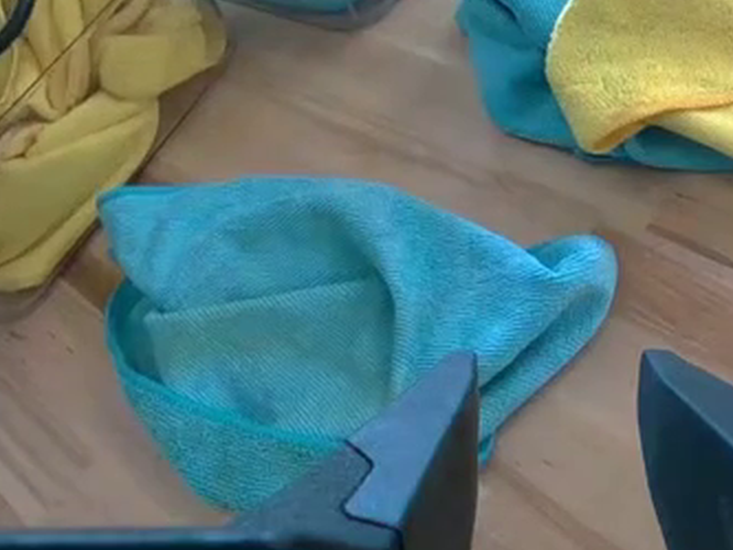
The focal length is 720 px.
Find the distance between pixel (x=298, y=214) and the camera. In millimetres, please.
347 millimetres

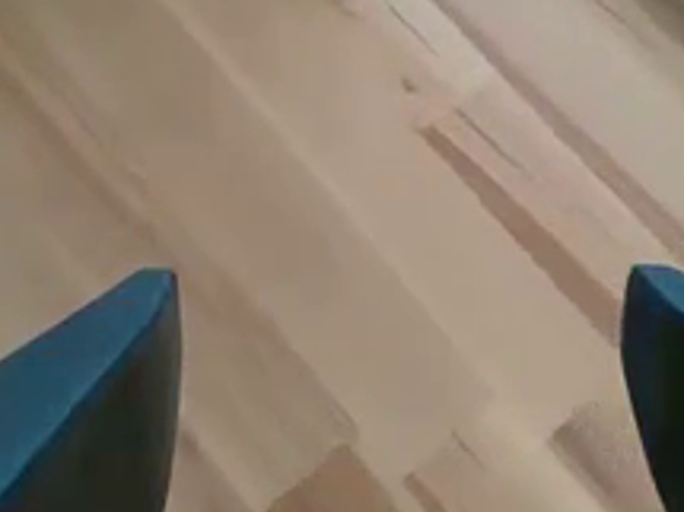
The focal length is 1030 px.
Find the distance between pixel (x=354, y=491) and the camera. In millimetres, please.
350 millimetres

